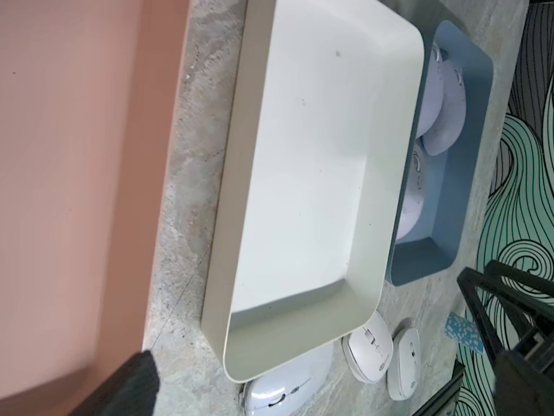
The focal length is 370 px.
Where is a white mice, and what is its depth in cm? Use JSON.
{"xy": [278, 393], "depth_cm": 31.0}
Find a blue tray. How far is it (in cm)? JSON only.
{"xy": [423, 253], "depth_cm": 49.3}
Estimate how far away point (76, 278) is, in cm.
20.1
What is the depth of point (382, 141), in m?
0.368
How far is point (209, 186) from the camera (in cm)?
25.2
